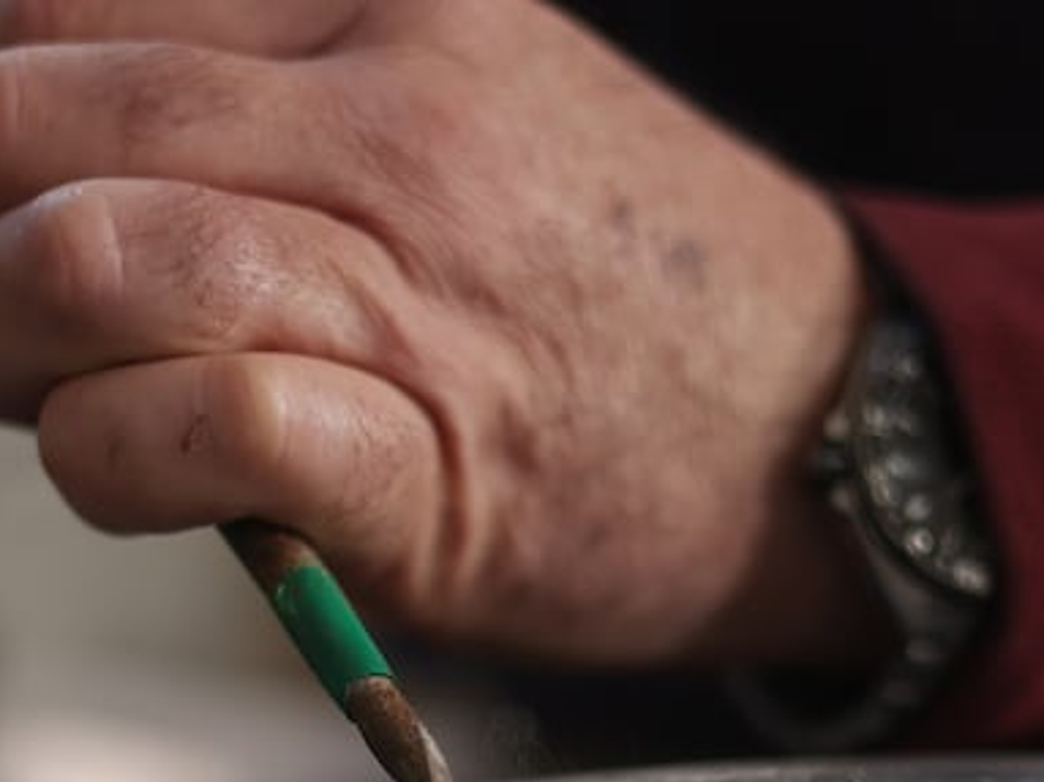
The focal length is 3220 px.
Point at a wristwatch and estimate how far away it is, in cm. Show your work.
Location: (892, 532)
Endpoints: (865, 745), (903, 292)
Span in the image = sqrt((903 - 865)^2 + (745 - 292)^2) = 455 px
True span: about 6.0 cm
Depth = focal length * true span / span in the image = 3220 * 6.0 / 455 = 42.5 cm
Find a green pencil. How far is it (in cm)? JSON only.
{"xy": [347, 660], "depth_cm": 35.3}
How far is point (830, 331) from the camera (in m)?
0.430
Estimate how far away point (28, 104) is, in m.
0.388
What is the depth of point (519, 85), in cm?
40.7
